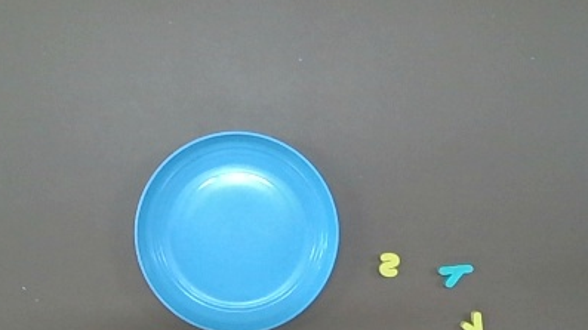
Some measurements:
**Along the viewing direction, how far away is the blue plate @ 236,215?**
0.572 metres

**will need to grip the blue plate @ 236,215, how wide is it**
0.196 metres

